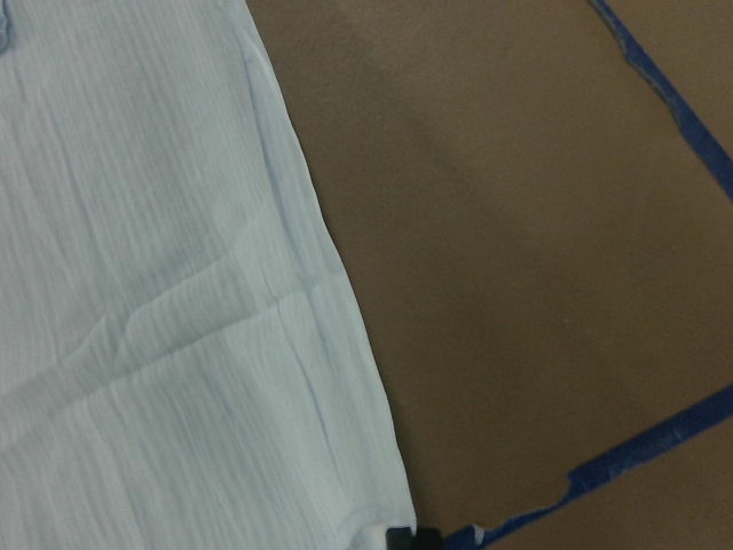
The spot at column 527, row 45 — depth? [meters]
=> 0.243m
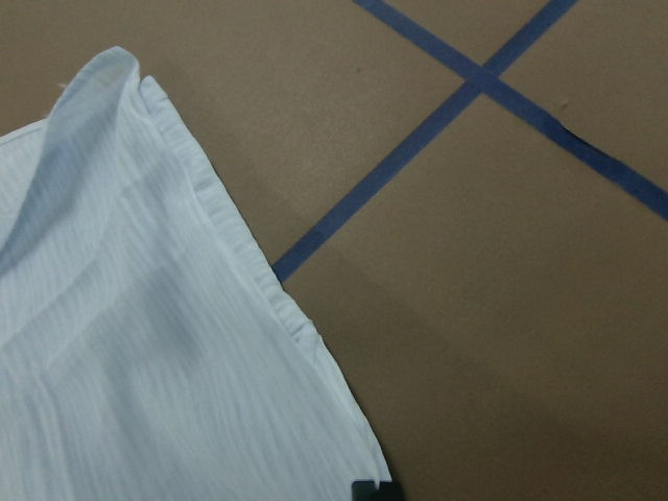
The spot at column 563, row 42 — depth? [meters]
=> 0.228m
